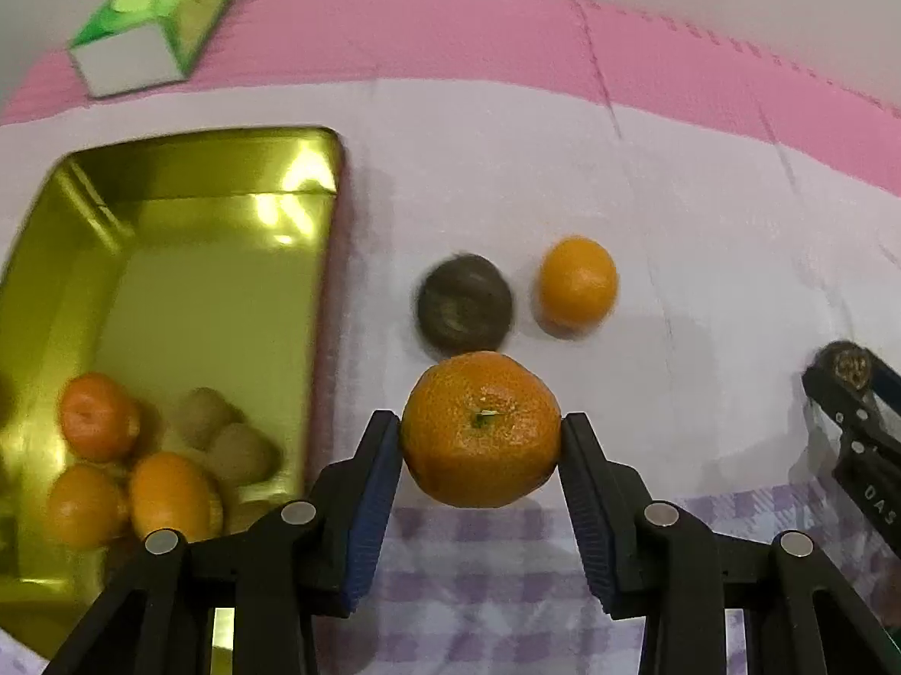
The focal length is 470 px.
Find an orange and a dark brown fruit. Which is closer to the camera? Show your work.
Orange: pixel (481, 424), depth ≈ 10.1 cm
Dark brown fruit: pixel (465, 299), depth ≈ 18.0 cm
Depths: 10.1 < 18.0
Closer: orange
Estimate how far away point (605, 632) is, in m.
0.148
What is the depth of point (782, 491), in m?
0.179
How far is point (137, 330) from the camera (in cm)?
18.3
